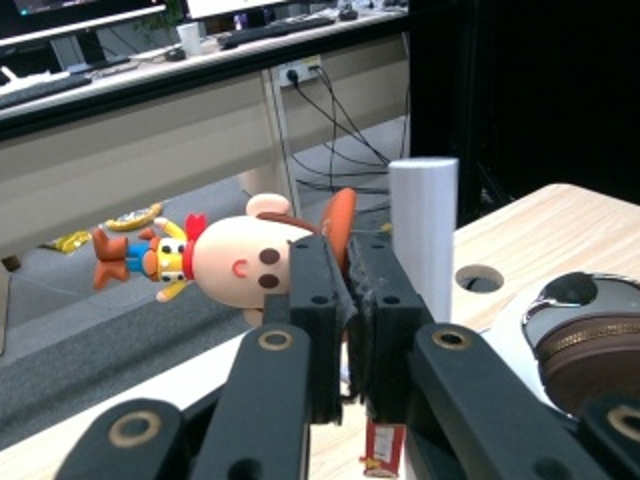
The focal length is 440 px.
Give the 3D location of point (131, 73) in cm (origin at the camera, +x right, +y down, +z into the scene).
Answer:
(-60.7, -53.6, 136.3)

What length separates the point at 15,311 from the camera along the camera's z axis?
163.5 centimetres

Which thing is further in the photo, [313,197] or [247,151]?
[313,197]

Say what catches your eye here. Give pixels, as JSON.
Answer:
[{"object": "small red-and-white tag", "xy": [383, 447]}, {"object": "small cowboy doll", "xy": [221, 259]}]

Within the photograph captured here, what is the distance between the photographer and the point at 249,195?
89.62 inches

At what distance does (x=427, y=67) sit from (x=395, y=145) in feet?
3.158

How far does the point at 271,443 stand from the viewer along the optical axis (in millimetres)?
51

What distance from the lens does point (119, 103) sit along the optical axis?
1034mm

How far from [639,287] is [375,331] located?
296mm

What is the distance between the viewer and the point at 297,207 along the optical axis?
1.888 m

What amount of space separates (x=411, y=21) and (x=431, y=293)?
1.358m

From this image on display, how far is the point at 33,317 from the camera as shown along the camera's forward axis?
159.0 centimetres

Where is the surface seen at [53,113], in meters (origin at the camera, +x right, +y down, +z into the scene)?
(-0.566, -0.269, 0.892)

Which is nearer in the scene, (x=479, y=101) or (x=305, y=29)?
(x=479, y=101)

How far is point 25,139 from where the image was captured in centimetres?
121.9

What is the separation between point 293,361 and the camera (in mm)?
66

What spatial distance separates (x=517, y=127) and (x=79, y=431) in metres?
1.344
